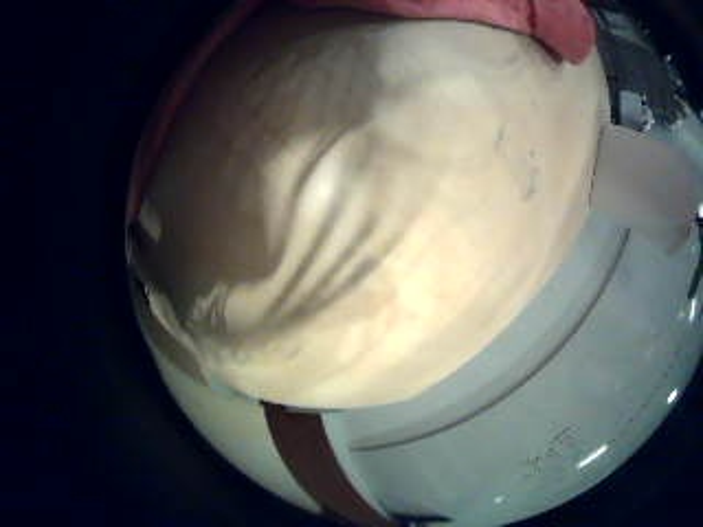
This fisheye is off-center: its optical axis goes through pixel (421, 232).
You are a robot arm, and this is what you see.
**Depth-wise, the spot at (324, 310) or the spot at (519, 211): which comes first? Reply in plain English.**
It looks like the spot at (324, 310) is nearer.

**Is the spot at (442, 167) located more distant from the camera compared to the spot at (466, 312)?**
Nope

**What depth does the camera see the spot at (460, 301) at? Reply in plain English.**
0.115 m or so.

